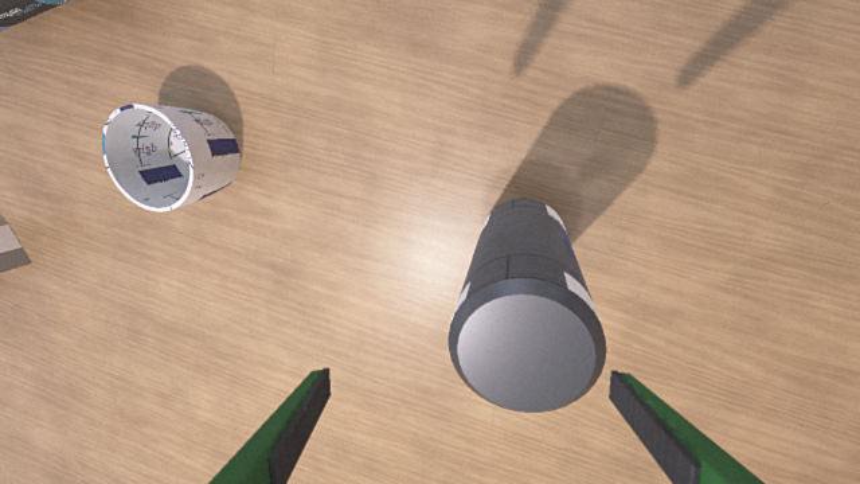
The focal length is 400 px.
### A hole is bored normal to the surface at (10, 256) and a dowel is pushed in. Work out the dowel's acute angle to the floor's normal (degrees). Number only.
90

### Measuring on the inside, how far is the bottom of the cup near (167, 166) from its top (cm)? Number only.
4.5

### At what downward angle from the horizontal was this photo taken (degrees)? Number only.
68

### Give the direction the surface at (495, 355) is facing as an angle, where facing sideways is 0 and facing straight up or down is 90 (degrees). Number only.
90

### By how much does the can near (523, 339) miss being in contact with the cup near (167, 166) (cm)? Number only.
17.3

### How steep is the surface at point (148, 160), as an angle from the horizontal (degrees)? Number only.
84

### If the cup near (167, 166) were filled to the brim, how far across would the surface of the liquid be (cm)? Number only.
6.0

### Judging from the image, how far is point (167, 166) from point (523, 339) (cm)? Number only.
28.2

